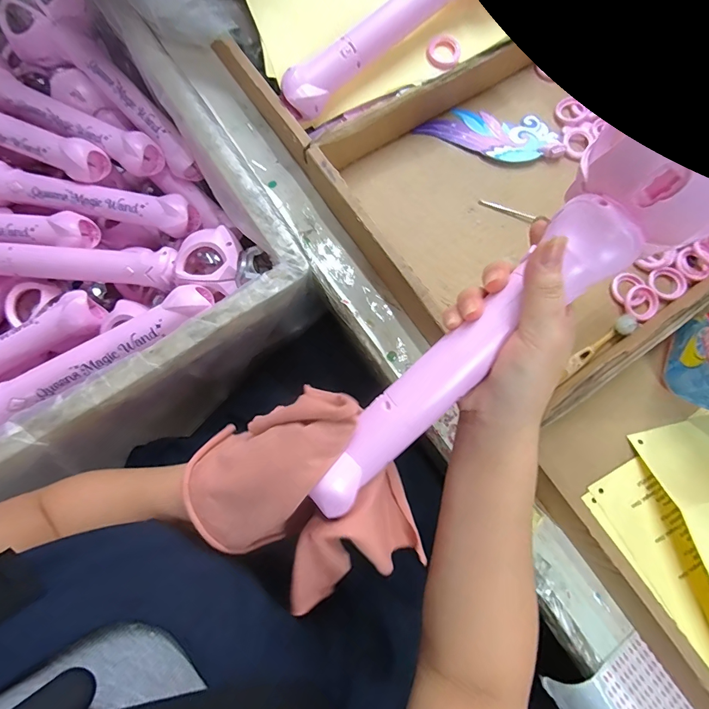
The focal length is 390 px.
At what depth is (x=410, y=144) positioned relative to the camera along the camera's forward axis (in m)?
0.458

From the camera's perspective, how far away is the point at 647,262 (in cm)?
42.6

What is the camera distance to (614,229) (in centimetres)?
22.7

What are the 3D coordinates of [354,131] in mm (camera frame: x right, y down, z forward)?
(0, -235, 412)

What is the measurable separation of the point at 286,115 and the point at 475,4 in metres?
0.276

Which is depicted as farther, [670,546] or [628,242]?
[670,546]

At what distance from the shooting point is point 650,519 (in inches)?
14.37

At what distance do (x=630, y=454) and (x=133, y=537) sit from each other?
0.436m

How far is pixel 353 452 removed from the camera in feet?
0.835

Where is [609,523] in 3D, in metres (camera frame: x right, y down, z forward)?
(0.237, 0.157, 0.364)

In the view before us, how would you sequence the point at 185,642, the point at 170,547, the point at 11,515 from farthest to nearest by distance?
the point at 11,515 → the point at 170,547 → the point at 185,642

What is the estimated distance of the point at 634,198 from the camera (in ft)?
0.691

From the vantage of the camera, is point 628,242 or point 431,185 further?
point 431,185

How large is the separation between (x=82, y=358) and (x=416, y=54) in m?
0.494

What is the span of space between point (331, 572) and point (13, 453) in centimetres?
30.3

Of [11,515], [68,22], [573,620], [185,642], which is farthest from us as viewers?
[68,22]

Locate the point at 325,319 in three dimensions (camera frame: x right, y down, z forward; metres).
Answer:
(-0.042, -0.050, 0.566)

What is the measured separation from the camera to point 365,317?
16.39 inches

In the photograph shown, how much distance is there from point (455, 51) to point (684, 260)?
0.346 meters

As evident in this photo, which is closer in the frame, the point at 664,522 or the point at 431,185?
the point at 664,522

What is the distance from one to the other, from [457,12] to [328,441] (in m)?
0.520

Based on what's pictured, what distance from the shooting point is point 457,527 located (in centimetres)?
27.5

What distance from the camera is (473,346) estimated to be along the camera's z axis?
0.806ft
